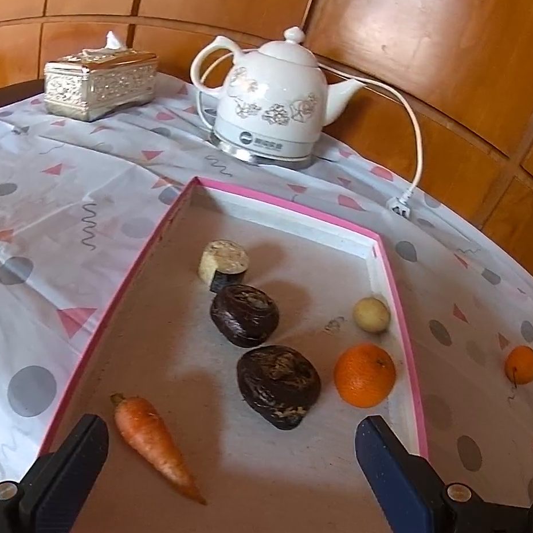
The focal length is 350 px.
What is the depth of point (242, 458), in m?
0.17
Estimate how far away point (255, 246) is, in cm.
29.4
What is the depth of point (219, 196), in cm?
30.8
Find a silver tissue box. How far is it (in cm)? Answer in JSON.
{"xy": [89, 85], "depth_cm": 39.3}
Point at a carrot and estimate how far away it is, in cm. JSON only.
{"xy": [140, 423], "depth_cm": 15.1}
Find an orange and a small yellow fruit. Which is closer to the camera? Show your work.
Orange: pixel (365, 372), depth ≈ 18.7 cm
Small yellow fruit: pixel (372, 315), depth ≈ 24.5 cm
Depths: 18.7 < 24.5
Answer: orange
